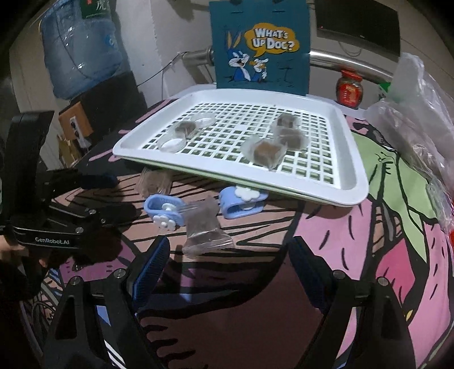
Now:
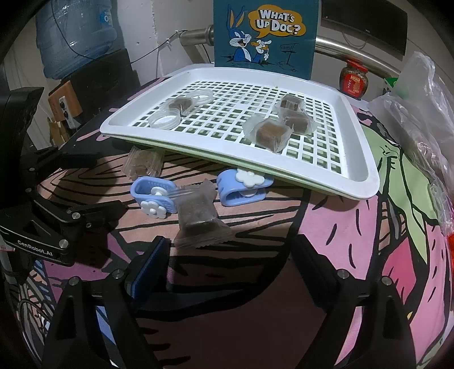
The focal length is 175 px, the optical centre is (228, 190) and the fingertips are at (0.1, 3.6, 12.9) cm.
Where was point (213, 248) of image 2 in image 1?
[216, 255]
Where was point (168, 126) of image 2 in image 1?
[175, 148]
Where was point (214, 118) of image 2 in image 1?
[216, 139]
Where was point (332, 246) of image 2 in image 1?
[324, 250]
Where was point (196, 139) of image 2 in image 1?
[200, 161]
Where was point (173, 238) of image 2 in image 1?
[181, 247]
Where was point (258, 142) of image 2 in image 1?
[255, 161]
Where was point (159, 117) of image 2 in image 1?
[166, 140]
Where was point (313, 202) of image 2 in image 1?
[306, 212]
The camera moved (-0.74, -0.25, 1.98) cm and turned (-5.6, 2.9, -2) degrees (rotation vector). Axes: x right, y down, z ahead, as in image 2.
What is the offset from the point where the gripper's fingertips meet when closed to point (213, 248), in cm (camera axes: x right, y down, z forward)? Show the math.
Same point in image 1: (216, 255)
Lens distortion: small
With the camera's turn undone = (216, 255) rotated by (5.6, -2.9, 2) degrees = (206, 236)
Shift in y = 236 - 248 = -12 px
Pixels from centre = 236 - 190 = 46 px
Depth = (focal length * move down - pixels from centre * move ahead) / shift = (175 * (-0.25) - 46 * 1.98) / (-12) = (-43.75 - 91.08) / (-12) = -134.83 / (-12) = 11.2 cm
Right of the camera: about -1.0 cm
Down from the camera: about 3.9 cm
From the fingertips = (right, down, depth) - fingertips = (-1.0, 3.9, 11.2) - (0.1, 3.6, 12.9) = (-1.1, 0.3, -1.7) cm
Between the fingers? yes
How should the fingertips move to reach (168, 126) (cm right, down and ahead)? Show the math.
Same point in image 1: (175, 148)
Lens distortion: small
With the camera's turn undone = (175, 148) rotated by (5.6, -2.9, 2) degrees = (165, 126)
Shift in x = 165 - 168 = -3 px, too small to triangulate
Depth: about 18.9 cm
Right of the camera: about -7.1 cm
Down from the camera: about -7.6 cm
From the fingertips = (right, down, depth) - fingertips = (-7.1, -7.6, 18.9) - (0.1, 3.6, 12.9) = (-7.2, -11.2, 6.0) cm
Between the fingers? no
